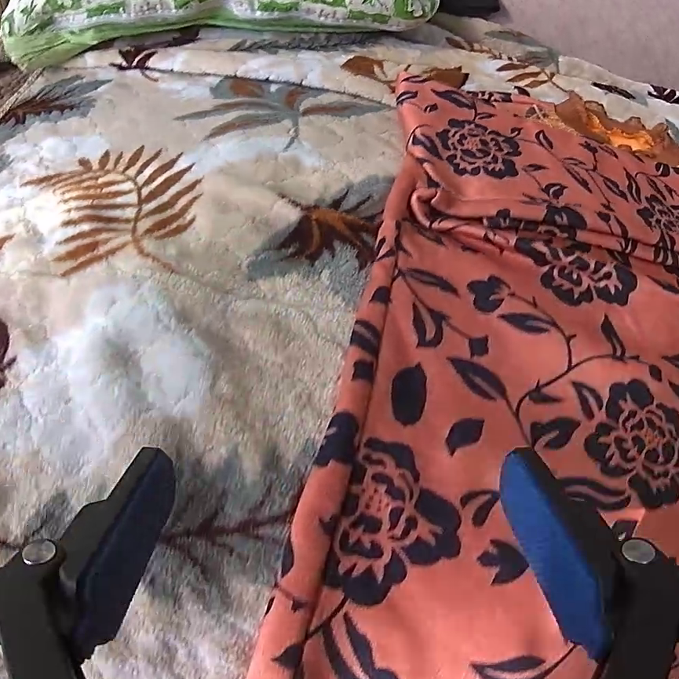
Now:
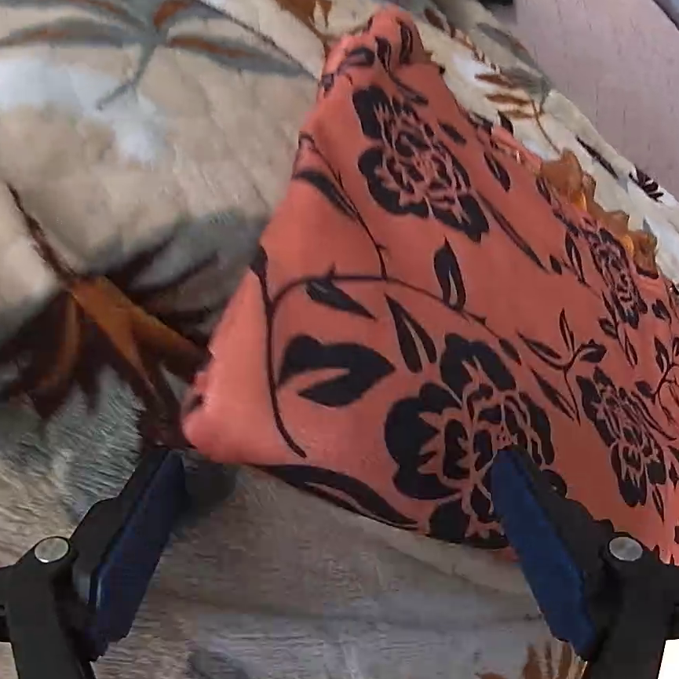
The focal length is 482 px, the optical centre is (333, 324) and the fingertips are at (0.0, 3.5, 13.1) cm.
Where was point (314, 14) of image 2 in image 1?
[375, 71]
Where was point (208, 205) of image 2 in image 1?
[358, 177]
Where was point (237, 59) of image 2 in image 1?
[343, 111]
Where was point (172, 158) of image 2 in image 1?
[332, 163]
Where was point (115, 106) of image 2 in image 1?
[292, 148]
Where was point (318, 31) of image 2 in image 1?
[381, 79]
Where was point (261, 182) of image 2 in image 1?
[381, 163]
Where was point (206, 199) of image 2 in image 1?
[357, 175]
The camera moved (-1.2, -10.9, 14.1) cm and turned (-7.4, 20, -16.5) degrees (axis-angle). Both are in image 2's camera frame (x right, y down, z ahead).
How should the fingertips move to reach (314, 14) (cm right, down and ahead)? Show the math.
Same point in image 1: (375, 71)
Lens distortion: too large to triangulate
Depth ≈ 25.0 cm
Right of the camera ≈ -1.2 cm
Down from the camera ≈ -18.9 cm
Offset = (right, down, depth) − fingertips = (-1.2, -18.9, 25.0) − (0.0, 3.5, 13.1) = (-1.2, -22.4, 11.9) cm
Between the fingers? no
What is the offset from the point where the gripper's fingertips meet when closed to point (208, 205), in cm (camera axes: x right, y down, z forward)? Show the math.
Same point in image 1: (358, 177)
Lens distortion: small
Corrected for the turn = (358, 177) rotated by (7.4, -20, 16.5) degrees = (239, 90)
Disparity in y = 90 − 205 = -115 px
Pixels from centre = 90 − 324 = -234 px
Depth = (focal length × move down − pixels from centre × move ahead) / disparity = (482 × (-10.9) − (-234) × 14.1) / (-115) = (-5253.8 − (-3299.4)) / (-115) = -1954.4 / (-115) = 17.0 cm
Right of the camera ≈ -4.6 cm
Down from the camera ≈ -4.4 cm
Offset = (right, down, depth) − fingertips = (-4.6, -4.4, 17.0) − (0.0, 3.5, 13.1) = (-4.6, -7.9, 3.9) cm
Between the fingers? no
